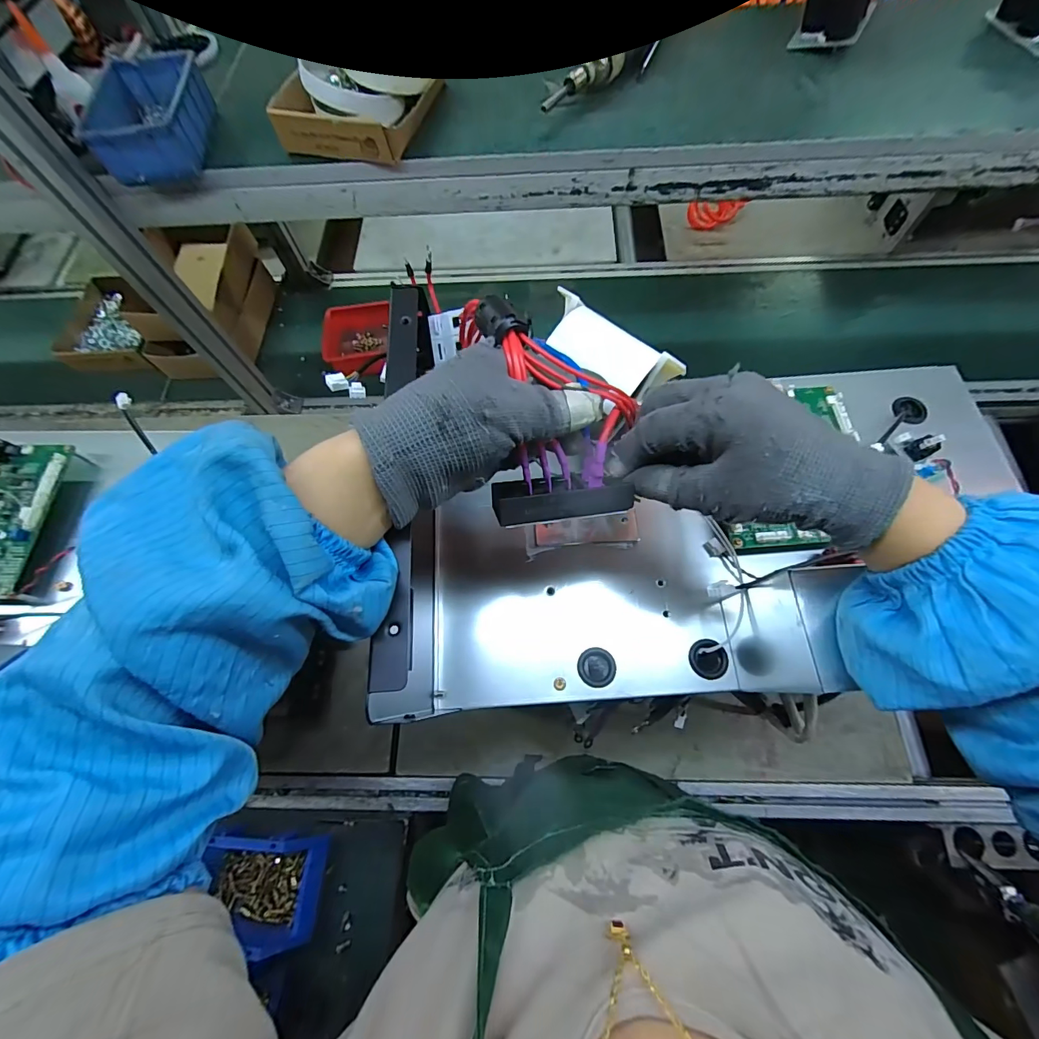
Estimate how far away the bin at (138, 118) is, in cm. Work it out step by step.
Endpoints: (80, 121), (215, 121)
Physical size ≈ 15.4 cm
Size in the image = 215 - 80 = 135 px
Focal length ≈ 440 px
Distance from the camera = focal length · physical size / size in the image = 440 · 15.4 / 135 = 50.2 cm
